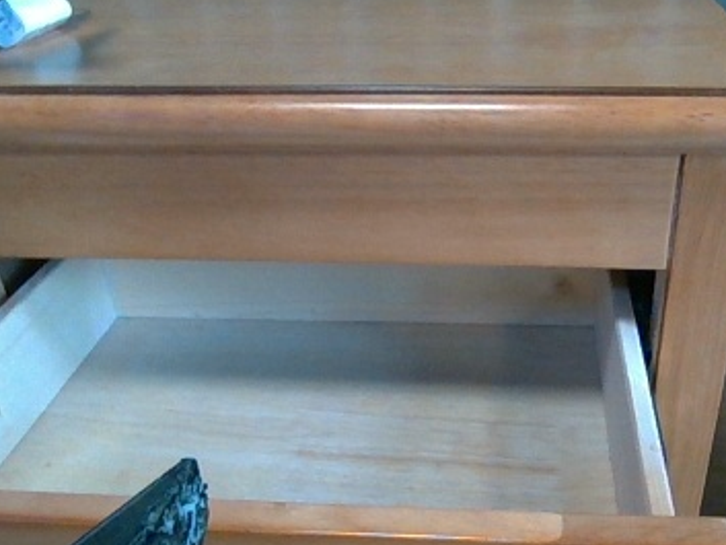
- estimated depth of the surface at <239, 99>: 37.4 cm
- estimated depth of the surface at <276, 190>: 39.8 cm
- estimated depth of the surface at <412, 241>: 40.1 cm
- estimated depth of the surface at <424, 352>: 52.1 cm
- estimated depth of the surface at <182, 325>: 57.1 cm
